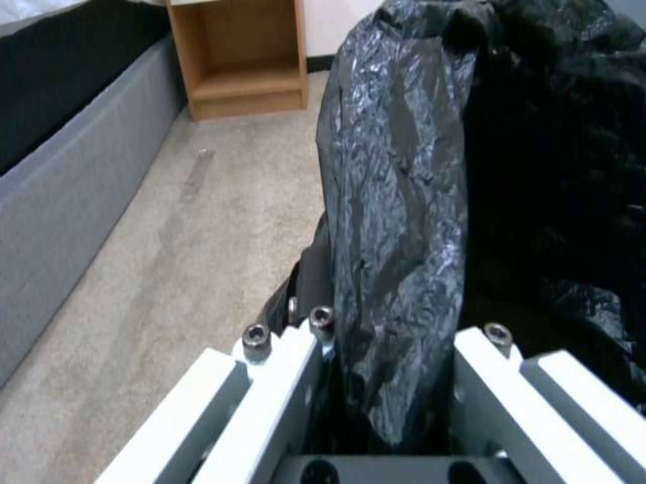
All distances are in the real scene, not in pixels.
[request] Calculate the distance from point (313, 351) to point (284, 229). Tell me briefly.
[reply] About 63.7 cm apart.
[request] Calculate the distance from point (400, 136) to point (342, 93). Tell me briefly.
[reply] About 2.5 cm apart.
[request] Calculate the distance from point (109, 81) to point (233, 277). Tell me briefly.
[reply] About 55.5 cm apart.
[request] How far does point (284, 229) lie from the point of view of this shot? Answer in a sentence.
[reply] The depth is 71.7 cm.
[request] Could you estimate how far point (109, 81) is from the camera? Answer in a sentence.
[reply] It's about 82.9 cm away.
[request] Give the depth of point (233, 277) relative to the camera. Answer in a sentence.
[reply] Its depth is about 63.0 cm.
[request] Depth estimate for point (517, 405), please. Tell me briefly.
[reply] Looks like 6.7 cm.
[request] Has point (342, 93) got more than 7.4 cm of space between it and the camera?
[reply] Yep
